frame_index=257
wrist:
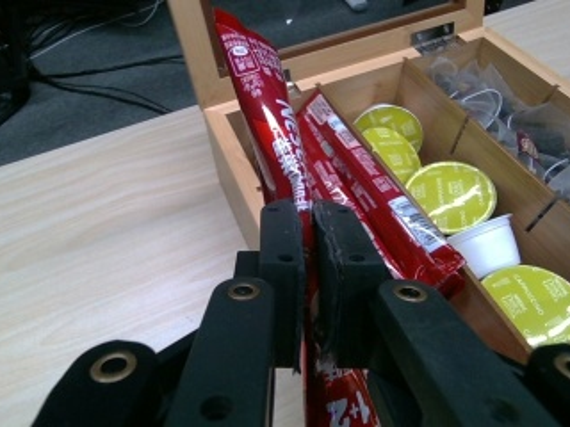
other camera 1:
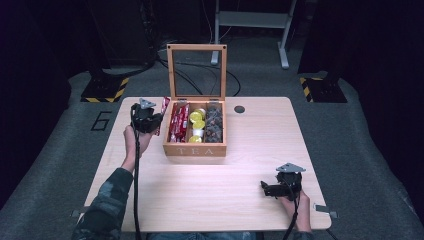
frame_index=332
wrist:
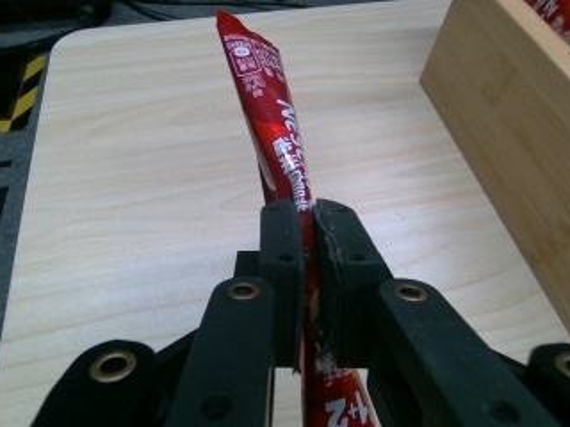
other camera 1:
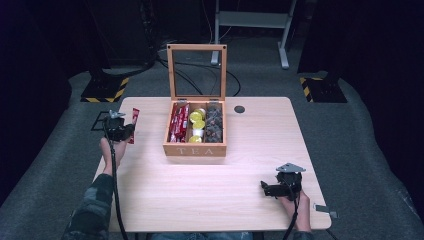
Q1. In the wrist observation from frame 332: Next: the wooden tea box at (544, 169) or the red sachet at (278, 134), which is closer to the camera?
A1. the red sachet

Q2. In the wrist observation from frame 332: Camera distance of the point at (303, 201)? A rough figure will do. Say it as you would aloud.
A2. ten centimetres

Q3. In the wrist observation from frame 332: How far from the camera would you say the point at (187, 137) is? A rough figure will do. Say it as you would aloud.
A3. twenty-three centimetres

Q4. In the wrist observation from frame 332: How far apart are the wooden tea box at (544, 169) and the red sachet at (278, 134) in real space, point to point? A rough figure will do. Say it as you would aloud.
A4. fourteen centimetres

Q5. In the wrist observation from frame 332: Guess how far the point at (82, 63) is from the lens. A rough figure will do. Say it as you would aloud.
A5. twenty-six centimetres

